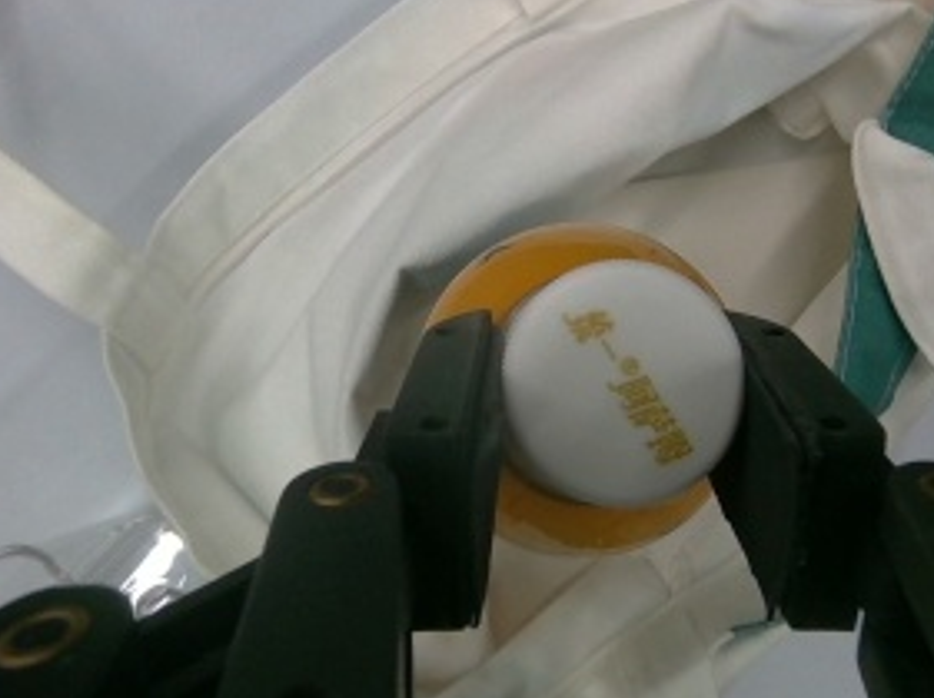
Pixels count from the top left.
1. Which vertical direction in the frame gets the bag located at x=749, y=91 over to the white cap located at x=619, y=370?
Down.
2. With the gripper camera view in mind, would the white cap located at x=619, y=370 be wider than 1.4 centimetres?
Yes.
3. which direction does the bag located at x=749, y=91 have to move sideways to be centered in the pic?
Left.
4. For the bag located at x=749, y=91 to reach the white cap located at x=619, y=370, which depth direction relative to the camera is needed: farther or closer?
Closer.
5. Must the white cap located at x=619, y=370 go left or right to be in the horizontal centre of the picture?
Left.
